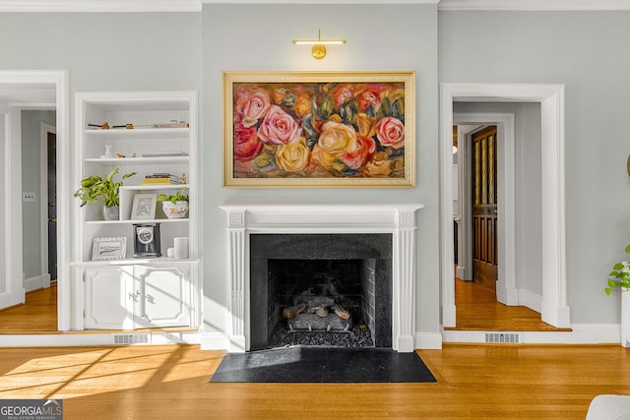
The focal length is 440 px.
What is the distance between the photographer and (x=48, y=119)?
588cm

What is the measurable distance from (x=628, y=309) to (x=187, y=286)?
12.3 feet

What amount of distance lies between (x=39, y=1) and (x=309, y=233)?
3044mm

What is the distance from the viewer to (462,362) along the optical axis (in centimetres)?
335

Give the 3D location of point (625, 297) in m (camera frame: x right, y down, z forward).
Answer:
(2.62, 0.74, 3.71)

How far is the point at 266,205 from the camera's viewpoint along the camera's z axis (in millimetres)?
3564

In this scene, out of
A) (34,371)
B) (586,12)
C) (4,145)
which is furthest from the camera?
(4,145)

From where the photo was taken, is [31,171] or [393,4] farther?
[31,171]

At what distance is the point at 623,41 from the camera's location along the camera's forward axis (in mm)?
3848

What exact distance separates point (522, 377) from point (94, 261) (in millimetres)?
3568

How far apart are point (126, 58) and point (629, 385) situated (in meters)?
4.61

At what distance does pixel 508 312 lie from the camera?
4.50 meters

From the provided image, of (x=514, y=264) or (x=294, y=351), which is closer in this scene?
(x=294, y=351)

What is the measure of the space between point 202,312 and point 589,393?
2.92 meters

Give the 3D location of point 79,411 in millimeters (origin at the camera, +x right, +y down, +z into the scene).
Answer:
(-1382, 1183, 2572)

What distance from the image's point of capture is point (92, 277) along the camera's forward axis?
12.6 feet

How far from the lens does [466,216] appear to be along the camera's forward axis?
647cm

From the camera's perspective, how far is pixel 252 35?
12.0 feet

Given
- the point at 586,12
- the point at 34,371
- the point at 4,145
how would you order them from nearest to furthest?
the point at 34,371 → the point at 586,12 → the point at 4,145

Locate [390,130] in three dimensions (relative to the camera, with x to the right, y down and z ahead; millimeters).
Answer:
(632, -669, 3684)

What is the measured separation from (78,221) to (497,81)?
389 cm

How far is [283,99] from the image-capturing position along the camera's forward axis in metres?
3.69

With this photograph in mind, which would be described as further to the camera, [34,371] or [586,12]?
[586,12]
